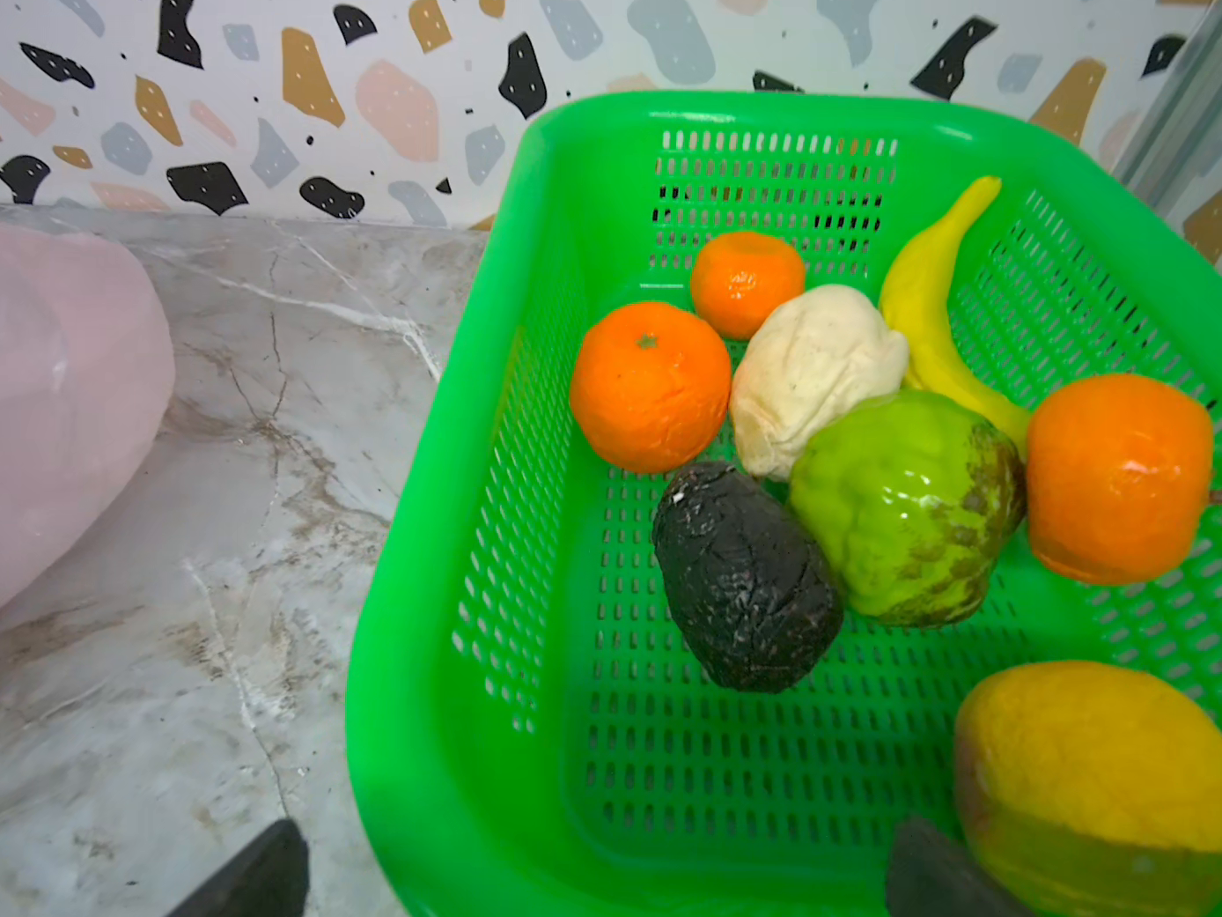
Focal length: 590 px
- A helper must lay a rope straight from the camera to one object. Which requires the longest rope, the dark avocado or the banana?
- The banana
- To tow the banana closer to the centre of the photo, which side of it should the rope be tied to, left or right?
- Left
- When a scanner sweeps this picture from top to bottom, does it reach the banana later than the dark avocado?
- No
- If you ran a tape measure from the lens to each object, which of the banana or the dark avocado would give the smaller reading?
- The dark avocado
